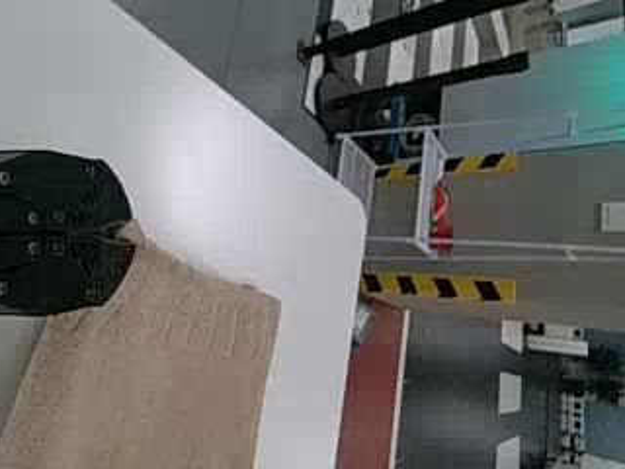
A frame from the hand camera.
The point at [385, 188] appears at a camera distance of 2.40 m.
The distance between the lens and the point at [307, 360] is 0.53 m.
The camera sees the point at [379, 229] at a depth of 2.36 m.
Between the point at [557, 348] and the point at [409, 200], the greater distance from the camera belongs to the point at [557, 348].
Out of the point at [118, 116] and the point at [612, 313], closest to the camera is the point at [118, 116].
